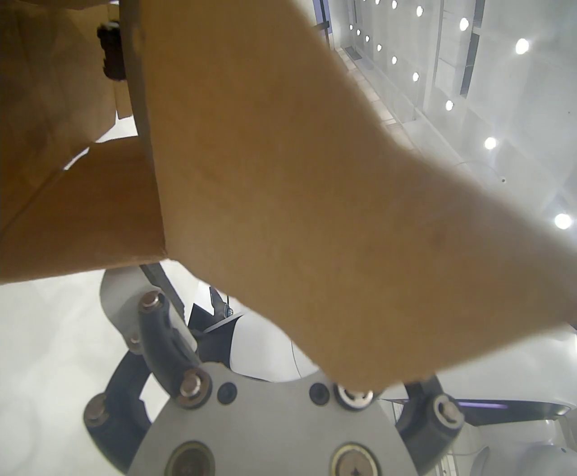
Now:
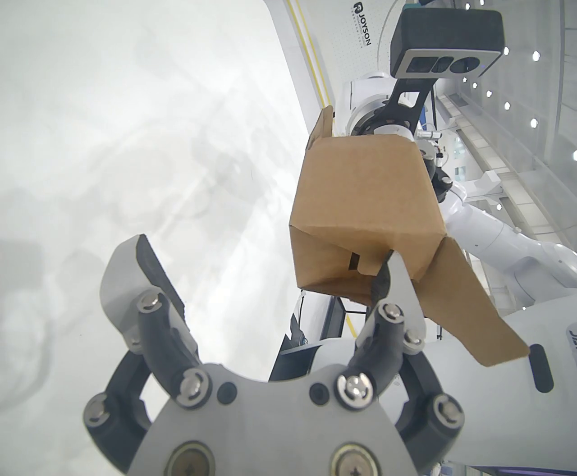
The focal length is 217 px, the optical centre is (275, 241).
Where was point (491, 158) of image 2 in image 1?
[381, 111]
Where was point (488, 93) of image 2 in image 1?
[379, 47]
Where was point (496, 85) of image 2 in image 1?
[385, 39]
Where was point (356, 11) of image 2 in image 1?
out of view
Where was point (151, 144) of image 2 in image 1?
out of view
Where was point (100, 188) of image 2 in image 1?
out of view
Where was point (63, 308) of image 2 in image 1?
out of view
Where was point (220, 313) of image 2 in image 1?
[66, 338]
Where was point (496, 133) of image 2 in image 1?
[385, 87]
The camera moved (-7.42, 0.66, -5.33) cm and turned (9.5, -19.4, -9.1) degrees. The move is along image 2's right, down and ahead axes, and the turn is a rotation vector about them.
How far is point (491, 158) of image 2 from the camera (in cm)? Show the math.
Match in image 1: (381, 111)
Lens distortion: too large to triangulate
Depth by eye ≈ 444.1 cm
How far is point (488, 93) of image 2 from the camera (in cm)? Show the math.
Match in image 1: (379, 47)
Lens distortion: too large to triangulate
Depth by eye ≈ 439.7 cm
